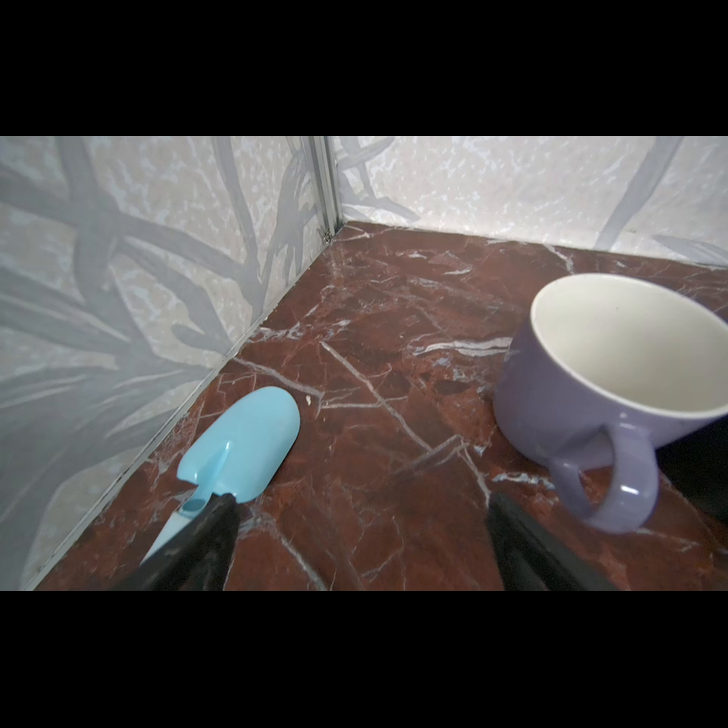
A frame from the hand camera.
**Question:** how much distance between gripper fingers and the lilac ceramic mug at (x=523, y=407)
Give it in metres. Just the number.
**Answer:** 0.115

